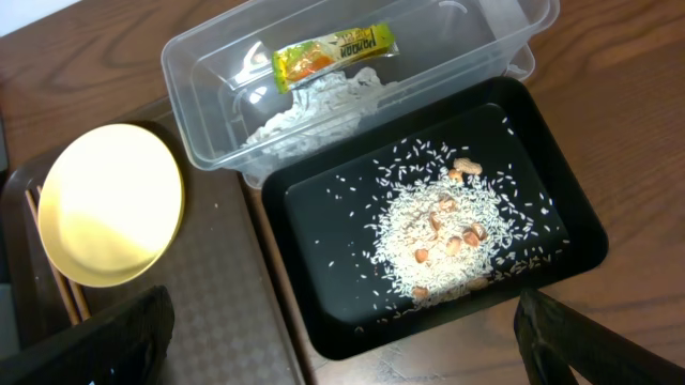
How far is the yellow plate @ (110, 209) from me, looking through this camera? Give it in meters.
0.411
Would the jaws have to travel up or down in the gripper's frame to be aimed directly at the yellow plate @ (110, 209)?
down
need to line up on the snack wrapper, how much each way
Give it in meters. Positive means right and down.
-0.036, -0.046
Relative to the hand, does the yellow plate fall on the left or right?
left
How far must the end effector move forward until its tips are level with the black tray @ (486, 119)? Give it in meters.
0.285
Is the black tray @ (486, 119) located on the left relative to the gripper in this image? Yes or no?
No.
